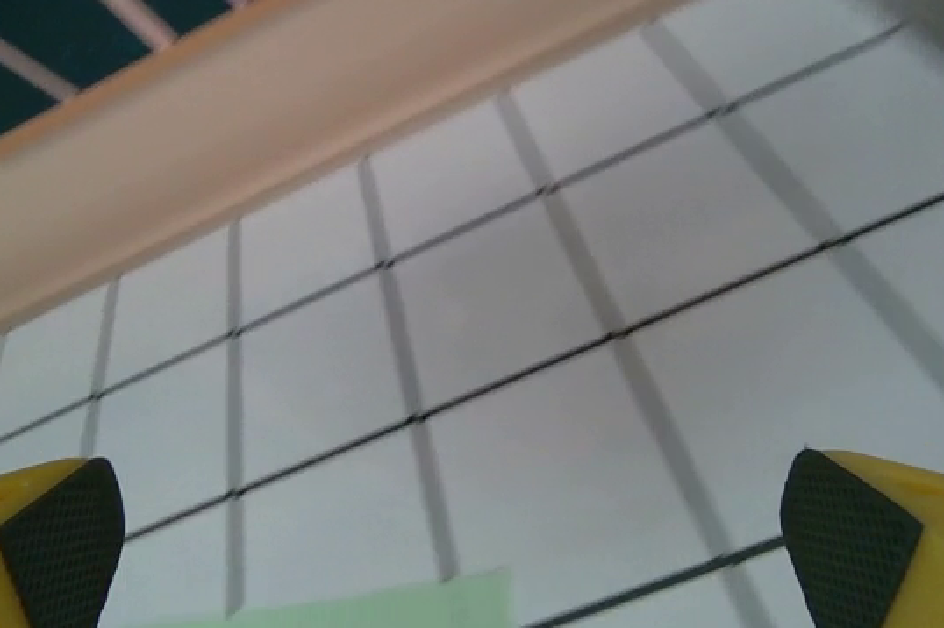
the move, not forward, that aims the claw at the paper at (462, 613)? In centimeters, please. Round it.
Answer: 1 right; 18 down
If we only count the gripper's forward direction, how far is the paper at (462, 613) from the fingertips? In centimeters, please. Round it. Leave out the unit.
Answer: 10
